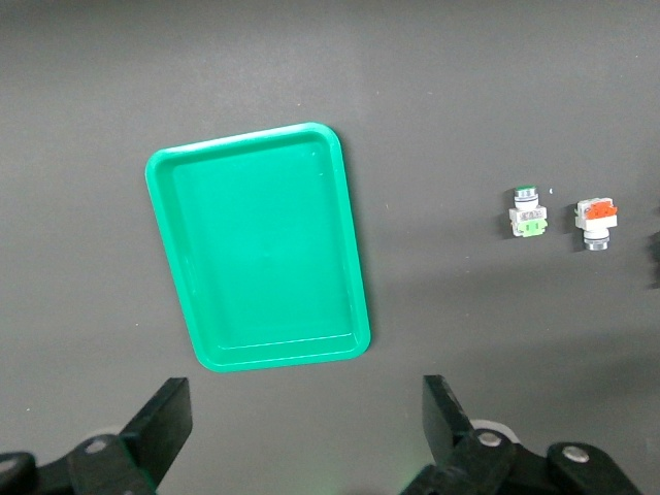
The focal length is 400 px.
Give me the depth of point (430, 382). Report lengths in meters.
0.143
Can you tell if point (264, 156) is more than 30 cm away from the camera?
Yes.
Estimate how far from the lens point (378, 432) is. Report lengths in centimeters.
63.8
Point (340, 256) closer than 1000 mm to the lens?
Yes.
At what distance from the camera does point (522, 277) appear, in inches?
21.8
